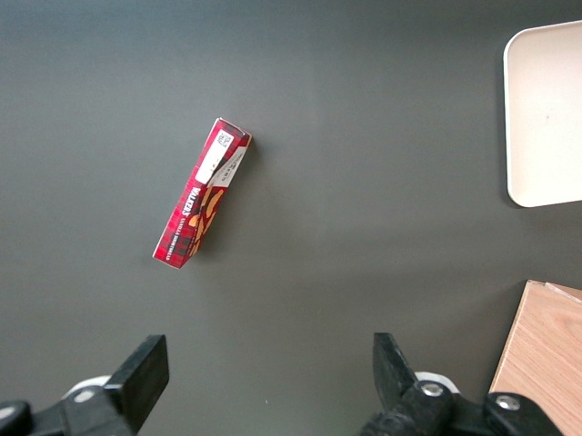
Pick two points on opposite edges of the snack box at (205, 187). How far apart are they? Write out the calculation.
Actual size ≈ 21.1 cm
Edge pixels: (169, 265), (235, 126)
Size in pixels = sqrt((235 - 169)^2 + (265 - 126)^2) = 154 px
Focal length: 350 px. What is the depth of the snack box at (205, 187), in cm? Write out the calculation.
Distance from the camera = focal length * actual size / size in pixels = 350 * 21.1 / 154 = 48.0 cm
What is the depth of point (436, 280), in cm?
59.1
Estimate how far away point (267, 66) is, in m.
0.534
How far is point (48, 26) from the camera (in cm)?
52.3
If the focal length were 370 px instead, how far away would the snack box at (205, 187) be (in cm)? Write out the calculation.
Distance from the camera = focal length * actual size / size in pixels = 370 * 21.1 / 154 = 50.7 cm
